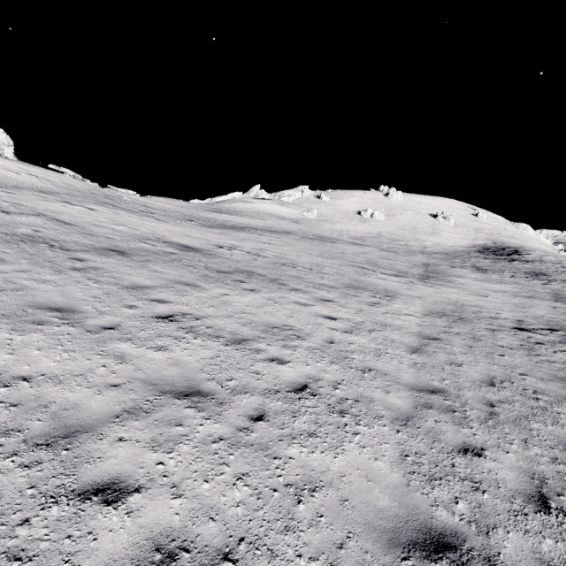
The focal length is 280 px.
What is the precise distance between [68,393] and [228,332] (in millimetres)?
3736

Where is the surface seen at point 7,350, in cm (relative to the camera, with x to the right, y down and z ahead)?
(-498, 122, 511)

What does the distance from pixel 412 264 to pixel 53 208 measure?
103ft

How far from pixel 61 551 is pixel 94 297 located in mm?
6356

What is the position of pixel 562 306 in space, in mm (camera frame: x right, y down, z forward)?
(20181, 1695, 20469)

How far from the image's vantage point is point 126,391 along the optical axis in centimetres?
488

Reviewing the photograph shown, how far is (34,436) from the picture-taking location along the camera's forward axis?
12.2ft

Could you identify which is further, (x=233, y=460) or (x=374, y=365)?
(x=374, y=365)

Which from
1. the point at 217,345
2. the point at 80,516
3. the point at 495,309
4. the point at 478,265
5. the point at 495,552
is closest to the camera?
the point at 80,516

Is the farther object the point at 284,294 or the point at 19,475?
the point at 284,294

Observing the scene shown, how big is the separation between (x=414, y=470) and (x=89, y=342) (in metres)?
6.54

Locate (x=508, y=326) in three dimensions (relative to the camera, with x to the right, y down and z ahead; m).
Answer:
(11.17, 2.16, 13.98)

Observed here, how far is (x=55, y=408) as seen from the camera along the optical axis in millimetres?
4219

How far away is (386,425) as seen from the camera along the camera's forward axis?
216 inches

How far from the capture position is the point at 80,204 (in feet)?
66.1

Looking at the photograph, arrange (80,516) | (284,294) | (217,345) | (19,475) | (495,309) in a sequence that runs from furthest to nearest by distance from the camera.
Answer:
1. (495,309)
2. (284,294)
3. (217,345)
4. (19,475)
5. (80,516)

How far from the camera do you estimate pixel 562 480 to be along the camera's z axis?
191 inches

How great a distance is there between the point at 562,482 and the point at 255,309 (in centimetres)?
786

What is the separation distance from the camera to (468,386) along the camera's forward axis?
7645 millimetres

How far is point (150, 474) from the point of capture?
359 centimetres

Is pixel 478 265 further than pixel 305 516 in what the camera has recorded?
Yes

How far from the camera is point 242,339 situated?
297 inches

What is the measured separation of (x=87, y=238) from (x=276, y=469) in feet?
43.6
